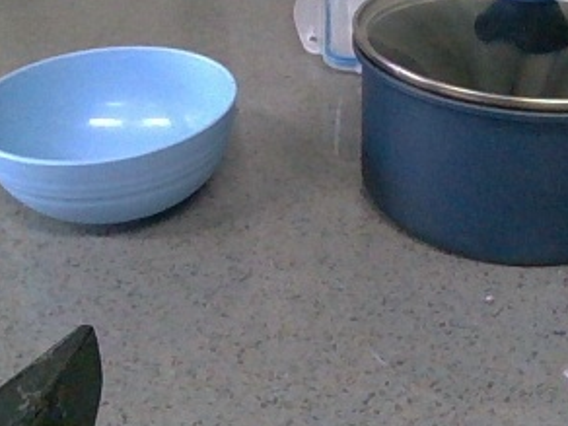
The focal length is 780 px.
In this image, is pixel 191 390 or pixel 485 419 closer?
pixel 485 419

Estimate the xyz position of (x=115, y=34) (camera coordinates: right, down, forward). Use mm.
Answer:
(-136, -147, 636)

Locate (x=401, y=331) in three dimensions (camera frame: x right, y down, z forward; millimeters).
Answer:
(51, 50, 331)

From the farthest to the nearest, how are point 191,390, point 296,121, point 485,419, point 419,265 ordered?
point 296,121
point 419,265
point 191,390
point 485,419

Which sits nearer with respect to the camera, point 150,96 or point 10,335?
point 10,335

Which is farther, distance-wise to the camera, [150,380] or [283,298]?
[283,298]

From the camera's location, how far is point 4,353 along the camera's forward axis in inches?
13.10

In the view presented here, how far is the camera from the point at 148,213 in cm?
38.2

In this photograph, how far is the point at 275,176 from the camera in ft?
1.44

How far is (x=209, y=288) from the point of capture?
1.184ft

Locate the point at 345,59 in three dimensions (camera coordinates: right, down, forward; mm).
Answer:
(45, -112, 560)

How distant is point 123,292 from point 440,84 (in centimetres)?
17.0

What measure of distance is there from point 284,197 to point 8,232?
142mm

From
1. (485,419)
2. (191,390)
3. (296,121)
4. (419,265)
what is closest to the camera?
(485,419)

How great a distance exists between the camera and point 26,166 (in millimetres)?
351

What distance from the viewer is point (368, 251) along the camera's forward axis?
378 mm

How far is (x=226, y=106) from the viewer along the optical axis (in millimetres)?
384

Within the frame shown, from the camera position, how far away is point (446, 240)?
0.37m

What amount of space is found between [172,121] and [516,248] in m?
0.21

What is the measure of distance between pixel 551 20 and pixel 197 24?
36.0cm

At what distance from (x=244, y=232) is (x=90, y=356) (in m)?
0.30

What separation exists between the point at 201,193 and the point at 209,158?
0.04 metres

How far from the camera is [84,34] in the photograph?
63.8 centimetres
